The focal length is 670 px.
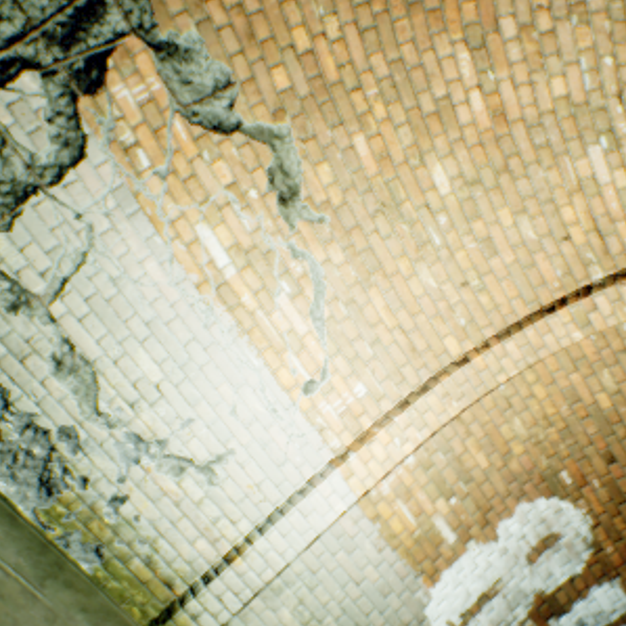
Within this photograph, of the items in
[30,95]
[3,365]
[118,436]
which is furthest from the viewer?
[118,436]

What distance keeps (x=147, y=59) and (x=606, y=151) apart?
2651 millimetres

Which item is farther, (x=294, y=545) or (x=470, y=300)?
(x=470, y=300)

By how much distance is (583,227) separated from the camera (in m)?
4.34

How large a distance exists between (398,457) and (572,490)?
63.2 inches

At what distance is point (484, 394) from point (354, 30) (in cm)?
260

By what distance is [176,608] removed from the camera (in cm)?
414

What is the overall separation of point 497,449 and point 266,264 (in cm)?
226

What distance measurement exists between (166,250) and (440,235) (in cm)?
179

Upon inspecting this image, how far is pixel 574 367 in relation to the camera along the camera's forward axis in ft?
15.6

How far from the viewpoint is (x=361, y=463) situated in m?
4.50

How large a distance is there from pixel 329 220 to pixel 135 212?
121 centimetres

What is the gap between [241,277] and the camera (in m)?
4.30

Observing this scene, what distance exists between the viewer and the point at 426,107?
165 inches

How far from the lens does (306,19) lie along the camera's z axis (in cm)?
389

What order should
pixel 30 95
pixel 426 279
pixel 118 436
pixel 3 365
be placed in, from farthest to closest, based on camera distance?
pixel 426 279 > pixel 118 436 > pixel 3 365 > pixel 30 95

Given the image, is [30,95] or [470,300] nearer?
[30,95]

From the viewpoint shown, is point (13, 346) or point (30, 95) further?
point (13, 346)

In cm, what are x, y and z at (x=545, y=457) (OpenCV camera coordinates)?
(183, 114, 500)

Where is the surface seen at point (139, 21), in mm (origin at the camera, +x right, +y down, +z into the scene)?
(-832, -1408, 3601)

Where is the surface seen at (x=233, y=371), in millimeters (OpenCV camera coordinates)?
(-492, 398, 4356)

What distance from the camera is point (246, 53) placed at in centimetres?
389

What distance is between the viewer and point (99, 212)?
3.83 meters
